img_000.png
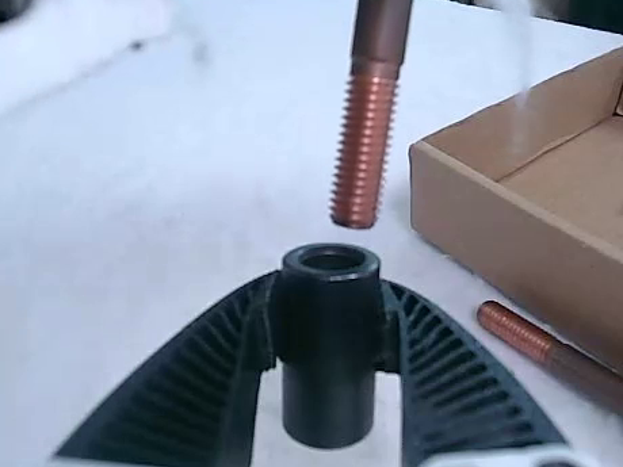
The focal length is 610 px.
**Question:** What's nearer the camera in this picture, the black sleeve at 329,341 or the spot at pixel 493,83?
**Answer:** Of the spot at pixel 493,83 and the black sleeve at 329,341, the one nearer the lens is the black sleeve at 329,341.

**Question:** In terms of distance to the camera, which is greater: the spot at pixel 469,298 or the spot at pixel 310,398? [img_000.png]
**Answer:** Of the spot at pixel 469,298 and the spot at pixel 310,398, the more distant from the viewpoint is the spot at pixel 469,298.

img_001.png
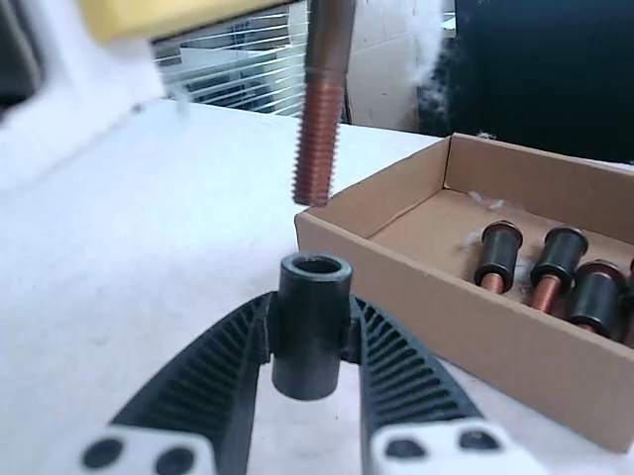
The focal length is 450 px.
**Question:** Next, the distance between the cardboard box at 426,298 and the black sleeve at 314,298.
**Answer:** The distance separating the cardboard box at 426,298 and the black sleeve at 314,298 is roughly 7.7 centimetres.

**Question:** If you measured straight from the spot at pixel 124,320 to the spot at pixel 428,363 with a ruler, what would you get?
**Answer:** Going straight from the spot at pixel 124,320 to the spot at pixel 428,363 covers 17.3 centimetres.

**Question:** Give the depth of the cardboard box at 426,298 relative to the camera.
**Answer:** The z-distance from the camera to the cardboard box at 426,298 is 18.1 centimetres.

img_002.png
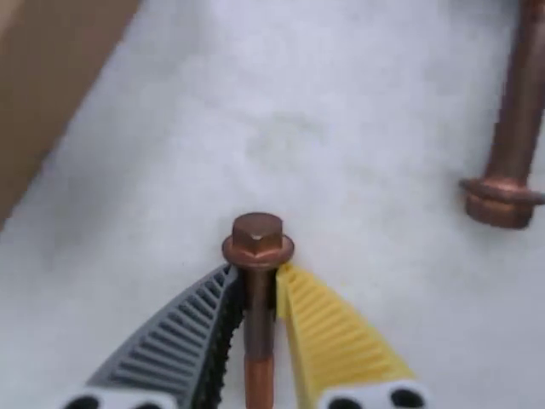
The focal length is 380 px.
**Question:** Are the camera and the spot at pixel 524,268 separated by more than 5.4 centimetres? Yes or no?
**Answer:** Yes

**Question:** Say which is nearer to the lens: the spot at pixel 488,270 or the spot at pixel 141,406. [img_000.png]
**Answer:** Between the spot at pixel 141,406 and the spot at pixel 488,270, the nearer to the camera turns out to be the spot at pixel 141,406.

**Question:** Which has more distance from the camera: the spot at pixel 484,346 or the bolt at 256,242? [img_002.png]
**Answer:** Between the spot at pixel 484,346 and the bolt at 256,242, the one that lies farther from the camera is the spot at pixel 484,346.

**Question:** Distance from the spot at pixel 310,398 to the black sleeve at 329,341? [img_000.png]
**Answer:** Going straight from the black sleeve at 329,341 to the spot at pixel 310,398 covers 1.4 centimetres.

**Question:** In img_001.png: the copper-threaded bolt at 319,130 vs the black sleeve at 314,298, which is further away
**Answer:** For the copper-threaded bolt at 319,130 versus the black sleeve at 314,298, the deeper object is the black sleeve.

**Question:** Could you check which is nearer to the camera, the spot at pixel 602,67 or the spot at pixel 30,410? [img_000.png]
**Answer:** Between the spot at pixel 30,410 and the spot at pixel 602,67, the nearer to the camera turns out to be the spot at pixel 30,410.

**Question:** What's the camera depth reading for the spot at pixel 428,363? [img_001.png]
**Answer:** The camera sees the spot at pixel 428,363 at a depth of 9.7 centimetres.

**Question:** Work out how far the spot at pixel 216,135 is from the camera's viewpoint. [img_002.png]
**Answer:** From the lens, the spot at pixel 216,135 is about 13.6 centimetres away.

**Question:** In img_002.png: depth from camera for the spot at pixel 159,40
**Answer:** From where the picture was taken, the spot at pixel 159,40 is about 13.0 centimetres away.

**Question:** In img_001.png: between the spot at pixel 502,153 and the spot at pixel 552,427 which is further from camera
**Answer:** Of the spot at pixel 502,153 and the spot at pixel 552,427, the more distant from the viewpoint is the spot at pixel 502,153.

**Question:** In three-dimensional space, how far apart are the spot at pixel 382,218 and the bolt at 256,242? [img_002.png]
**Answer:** A string stretched from the spot at pixel 382,218 to the bolt at 256,242 would measure 4.7 centimetres.

